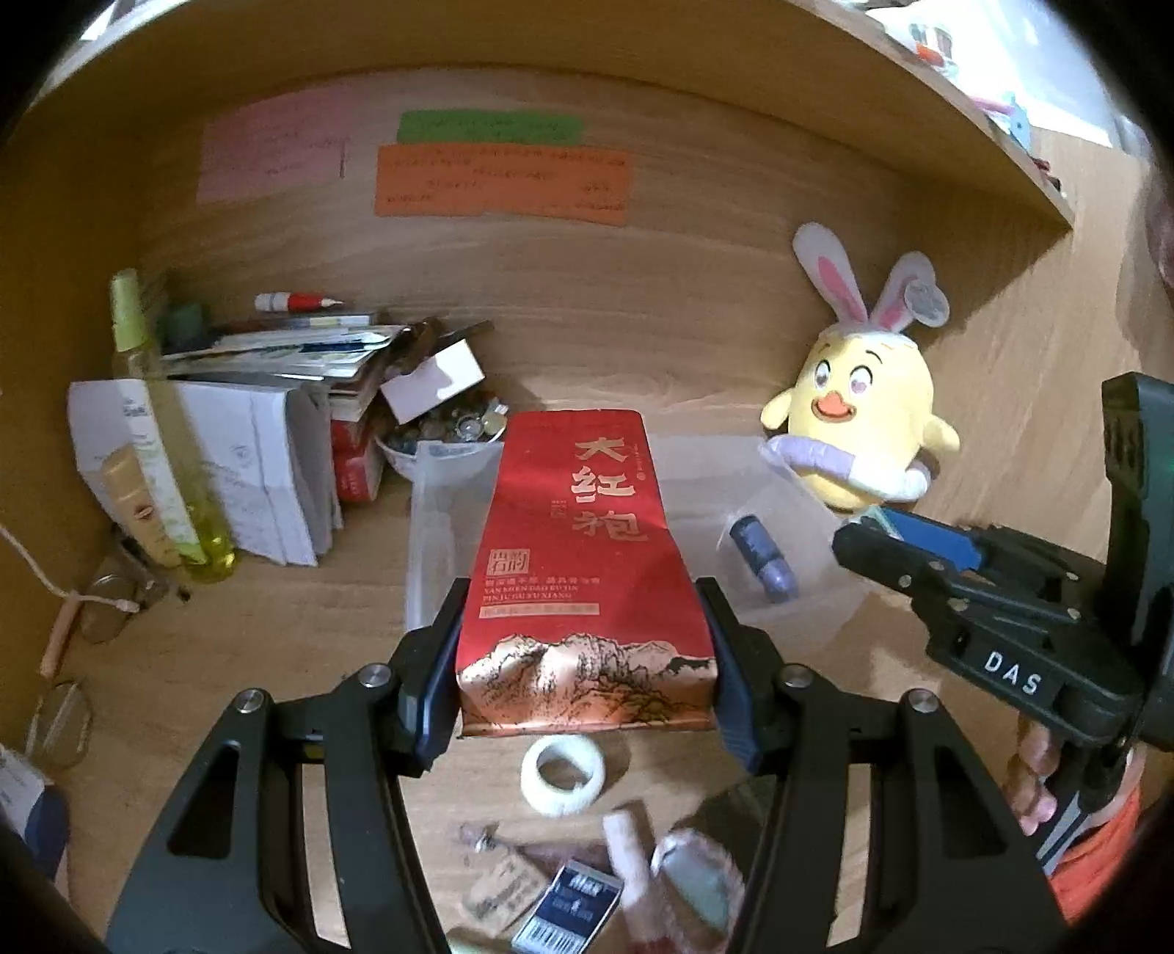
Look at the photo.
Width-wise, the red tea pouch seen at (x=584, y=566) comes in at 54mm.
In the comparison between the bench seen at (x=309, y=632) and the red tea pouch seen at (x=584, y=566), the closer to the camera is the red tea pouch.
